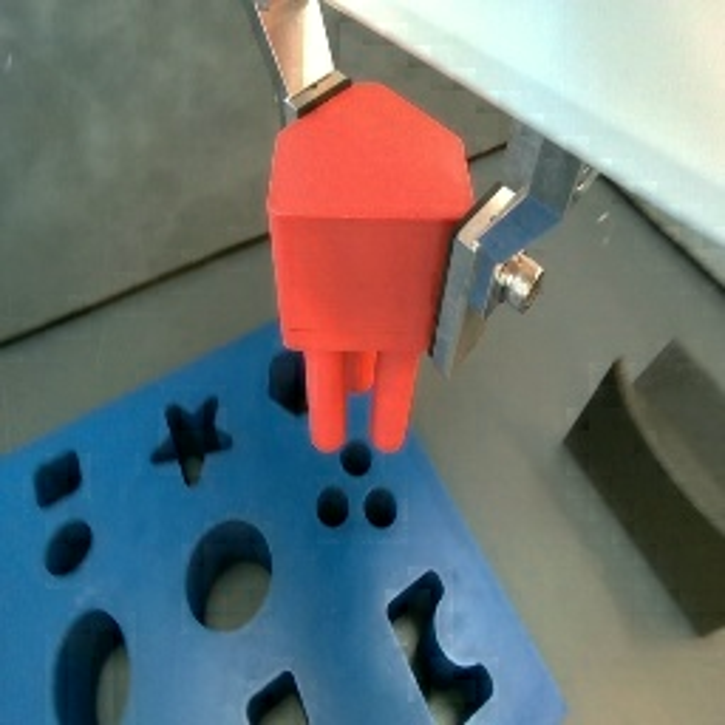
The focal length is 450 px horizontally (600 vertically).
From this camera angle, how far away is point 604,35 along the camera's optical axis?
64 mm

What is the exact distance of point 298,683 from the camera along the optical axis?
204 mm

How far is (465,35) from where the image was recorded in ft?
0.25

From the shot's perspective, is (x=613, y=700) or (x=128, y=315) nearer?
(x=613, y=700)

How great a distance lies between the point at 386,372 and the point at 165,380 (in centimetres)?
17.2

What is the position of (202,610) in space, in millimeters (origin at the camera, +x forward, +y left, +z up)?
(250, 86, -104)

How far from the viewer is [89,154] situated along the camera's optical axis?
346mm

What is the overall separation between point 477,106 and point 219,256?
31.4 cm

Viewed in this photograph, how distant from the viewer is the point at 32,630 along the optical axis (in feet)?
0.68

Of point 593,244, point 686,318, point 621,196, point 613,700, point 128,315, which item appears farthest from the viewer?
point 621,196

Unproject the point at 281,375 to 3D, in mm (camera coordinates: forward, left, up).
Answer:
(307, 50, -5)

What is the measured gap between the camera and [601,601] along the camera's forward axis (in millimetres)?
280

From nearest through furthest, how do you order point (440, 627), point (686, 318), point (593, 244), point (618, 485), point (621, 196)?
point (440, 627)
point (618, 485)
point (686, 318)
point (593, 244)
point (621, 196)

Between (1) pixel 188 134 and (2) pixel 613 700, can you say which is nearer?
(2) pixel 613 700

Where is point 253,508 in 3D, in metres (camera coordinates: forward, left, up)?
(0.242, 0.055, -0.058)

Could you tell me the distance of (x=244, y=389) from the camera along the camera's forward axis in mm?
277

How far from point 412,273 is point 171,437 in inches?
7.49

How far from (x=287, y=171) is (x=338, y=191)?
1.6 cm

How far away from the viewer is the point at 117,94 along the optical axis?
13.75 inches

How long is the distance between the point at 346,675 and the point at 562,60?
0.668 ft

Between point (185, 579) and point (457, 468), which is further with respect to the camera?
point (457, 468)

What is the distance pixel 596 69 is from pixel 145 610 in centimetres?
23.7

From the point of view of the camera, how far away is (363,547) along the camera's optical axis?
23.6cm
